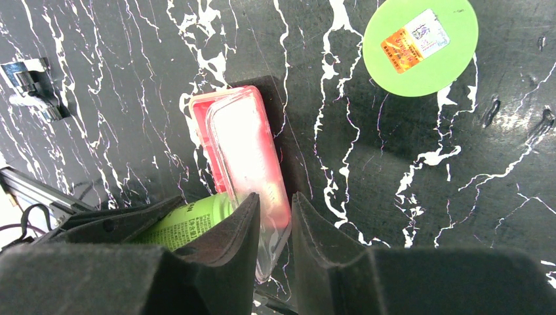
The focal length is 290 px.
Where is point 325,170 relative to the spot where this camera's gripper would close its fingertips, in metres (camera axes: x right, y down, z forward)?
(0.036, -0.012, 0.059)

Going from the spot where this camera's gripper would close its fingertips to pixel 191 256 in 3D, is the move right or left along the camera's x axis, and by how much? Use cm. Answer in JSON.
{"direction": "left", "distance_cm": 1.9}

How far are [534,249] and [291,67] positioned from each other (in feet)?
0.590

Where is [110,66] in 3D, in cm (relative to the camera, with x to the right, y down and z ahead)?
(-16.7, -9.3, 28.0)

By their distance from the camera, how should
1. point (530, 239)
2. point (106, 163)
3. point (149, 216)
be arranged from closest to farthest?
point (530, 239) → point (149, 216) → point (106, 163)

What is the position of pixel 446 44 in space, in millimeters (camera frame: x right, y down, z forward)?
(75, -52, 126)

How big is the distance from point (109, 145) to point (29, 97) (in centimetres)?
12.6

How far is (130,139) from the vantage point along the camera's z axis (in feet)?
1.050

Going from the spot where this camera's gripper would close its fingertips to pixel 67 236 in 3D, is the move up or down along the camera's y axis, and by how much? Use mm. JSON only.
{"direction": "down", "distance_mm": 18}

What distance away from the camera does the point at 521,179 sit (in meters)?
0.150

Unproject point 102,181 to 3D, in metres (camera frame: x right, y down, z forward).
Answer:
(-0.251, 0.030, 0.403)

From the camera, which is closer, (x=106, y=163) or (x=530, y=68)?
(x=530, y=68)

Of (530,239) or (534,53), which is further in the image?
(530,239)

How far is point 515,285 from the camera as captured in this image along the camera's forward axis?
3.1 cm

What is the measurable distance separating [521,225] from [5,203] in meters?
0.948

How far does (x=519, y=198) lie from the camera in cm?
15.4

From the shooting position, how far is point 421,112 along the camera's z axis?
160 millimetres

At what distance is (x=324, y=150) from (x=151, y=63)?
17.1cm

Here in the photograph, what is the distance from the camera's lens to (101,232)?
15.9 cm

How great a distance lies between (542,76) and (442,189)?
0.242ft

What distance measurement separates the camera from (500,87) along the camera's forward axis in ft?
0.451

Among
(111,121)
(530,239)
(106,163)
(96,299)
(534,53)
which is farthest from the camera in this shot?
(106,163)

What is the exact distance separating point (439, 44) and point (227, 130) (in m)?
0.120

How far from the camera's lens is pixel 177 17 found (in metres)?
0.215

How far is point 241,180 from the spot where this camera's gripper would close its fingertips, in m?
0.046

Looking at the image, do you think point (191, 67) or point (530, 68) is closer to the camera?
point (530, 68)

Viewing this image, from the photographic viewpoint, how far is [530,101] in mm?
134
